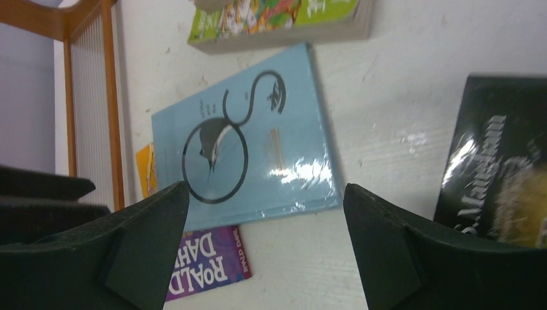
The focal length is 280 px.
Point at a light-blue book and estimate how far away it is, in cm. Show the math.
Position in the image: (242, 141)
Edges: (224, 80), (259, 219)
Size in pixels = sqrt((259 - 224)^2 + (219 - 80)^2) = 143 px
True size: about 14.9 cm
Distance from the camera = focal length * true size / size in pixels = 280 * 14.9 / 143 = 29.2 cm
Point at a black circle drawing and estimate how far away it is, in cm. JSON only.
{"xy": [213, 128], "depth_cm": 29.8}
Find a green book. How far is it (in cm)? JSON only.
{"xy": [257, 24], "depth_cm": 26.6}
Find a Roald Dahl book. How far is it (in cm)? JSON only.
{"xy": [211, 266], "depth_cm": 30.0}
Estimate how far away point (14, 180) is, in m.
0.249
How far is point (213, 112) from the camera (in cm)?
30.0
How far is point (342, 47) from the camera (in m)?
0.242
